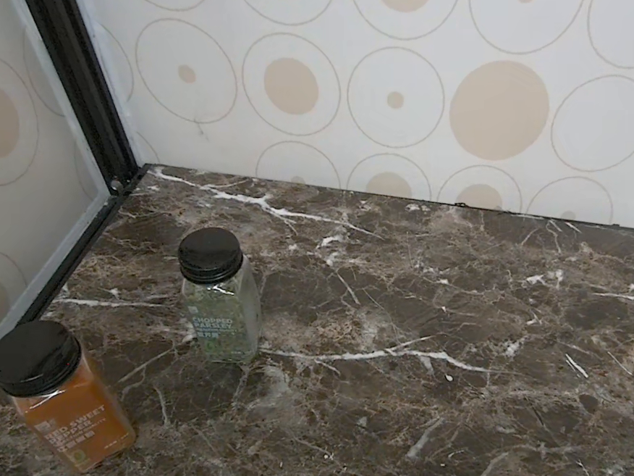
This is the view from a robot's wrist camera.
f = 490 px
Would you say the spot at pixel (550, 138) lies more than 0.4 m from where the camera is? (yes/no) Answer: yes
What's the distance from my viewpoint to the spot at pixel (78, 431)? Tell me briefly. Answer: 0.341 m, roughly.
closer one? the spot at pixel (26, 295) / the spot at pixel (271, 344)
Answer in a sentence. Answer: The spot at pixel (271, 344) is nearer the lens.
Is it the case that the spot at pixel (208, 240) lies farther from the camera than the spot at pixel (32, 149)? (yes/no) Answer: no
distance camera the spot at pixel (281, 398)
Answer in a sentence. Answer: I'd estimate 0.397 m.
